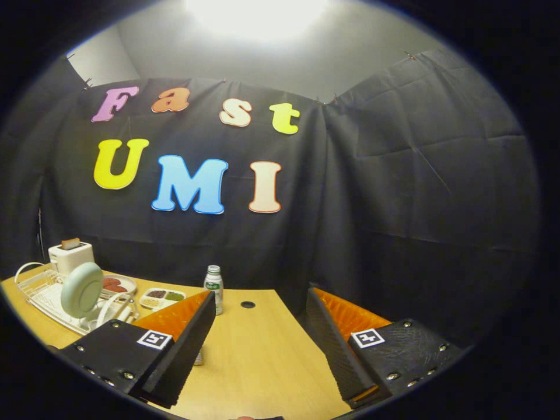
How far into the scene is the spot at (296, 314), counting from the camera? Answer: 0.956 meters
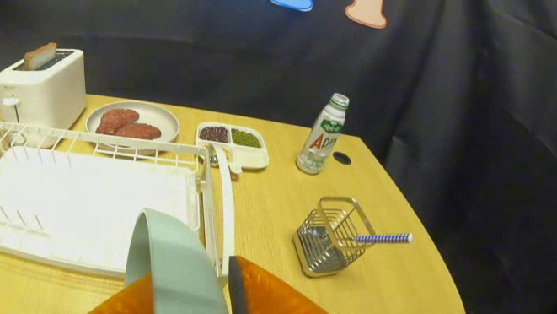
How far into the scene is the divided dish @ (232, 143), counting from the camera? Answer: 0.579 meters
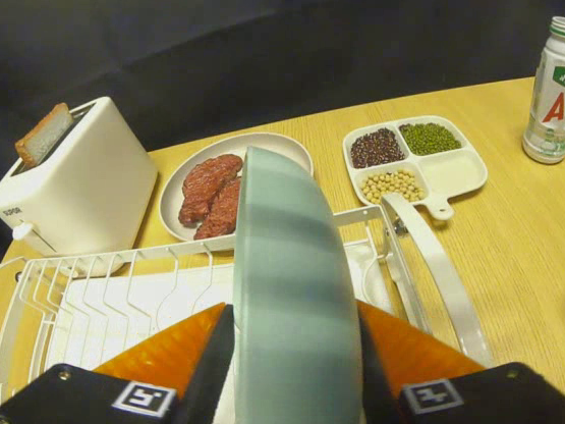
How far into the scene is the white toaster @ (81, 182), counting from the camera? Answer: 0.301 meters
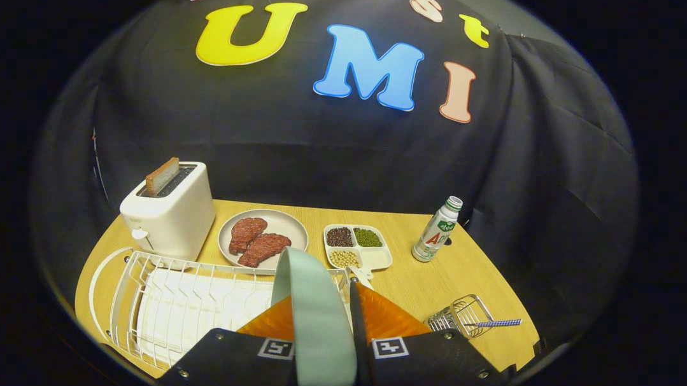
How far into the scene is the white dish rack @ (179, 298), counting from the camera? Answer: 0.220 meters
